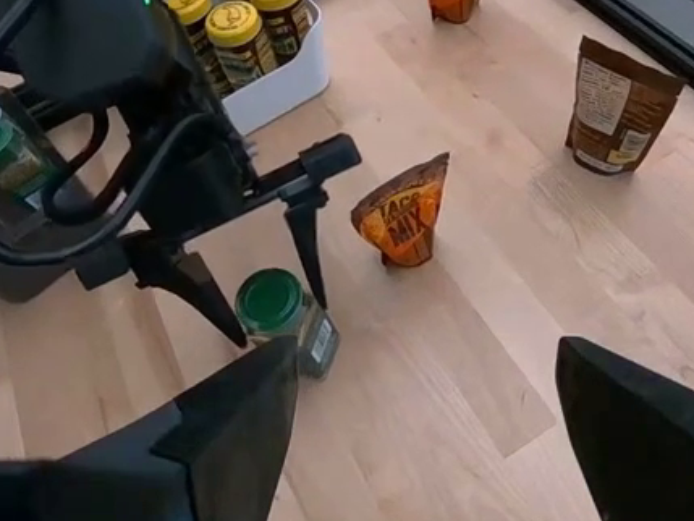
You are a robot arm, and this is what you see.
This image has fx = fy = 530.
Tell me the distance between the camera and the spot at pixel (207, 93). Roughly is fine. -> Approx. 31 cm.
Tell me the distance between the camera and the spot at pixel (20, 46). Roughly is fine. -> Approx. 22 cm.
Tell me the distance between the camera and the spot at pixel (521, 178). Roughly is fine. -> Approx. 47 cm.
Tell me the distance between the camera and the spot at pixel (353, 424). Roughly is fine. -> Approx. 39 cm.
